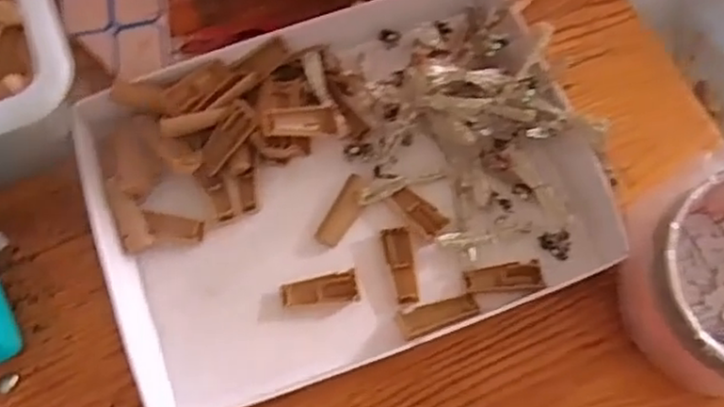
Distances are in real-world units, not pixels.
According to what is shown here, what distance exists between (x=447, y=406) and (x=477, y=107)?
18.6 centimetres

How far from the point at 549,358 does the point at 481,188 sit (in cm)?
11.3

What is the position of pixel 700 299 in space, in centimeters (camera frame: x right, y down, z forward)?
(20.3, 5.7, 42.2)

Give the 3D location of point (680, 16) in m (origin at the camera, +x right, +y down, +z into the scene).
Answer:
(0.361, -0.212, 0.795)

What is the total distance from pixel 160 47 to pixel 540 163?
0.28 m

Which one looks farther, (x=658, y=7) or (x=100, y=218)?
(x=658, y=7)

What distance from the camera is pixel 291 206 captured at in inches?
17.87

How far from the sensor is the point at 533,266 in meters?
0.44

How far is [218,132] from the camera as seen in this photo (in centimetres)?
44.5

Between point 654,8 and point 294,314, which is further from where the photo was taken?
point 654,8

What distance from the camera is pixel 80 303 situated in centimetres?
44.6

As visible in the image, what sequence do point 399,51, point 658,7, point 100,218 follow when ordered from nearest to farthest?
point 100,218, point 399,51, point 658,7

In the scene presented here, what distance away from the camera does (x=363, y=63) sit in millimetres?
475

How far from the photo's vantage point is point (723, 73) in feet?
2.64

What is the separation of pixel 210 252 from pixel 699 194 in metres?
0.29

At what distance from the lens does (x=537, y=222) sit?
0.45 metres

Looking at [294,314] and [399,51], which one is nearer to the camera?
[294,314]

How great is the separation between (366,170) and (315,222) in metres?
0.05

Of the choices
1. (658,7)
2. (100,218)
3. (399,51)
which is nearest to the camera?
(100,218)

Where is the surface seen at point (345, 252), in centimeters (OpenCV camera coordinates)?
(-1.0, 3.2, 44.5)

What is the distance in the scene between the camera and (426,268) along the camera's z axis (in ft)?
1.44

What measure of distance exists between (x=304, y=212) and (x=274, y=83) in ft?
0.29

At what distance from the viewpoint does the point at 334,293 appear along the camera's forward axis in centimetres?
43.5
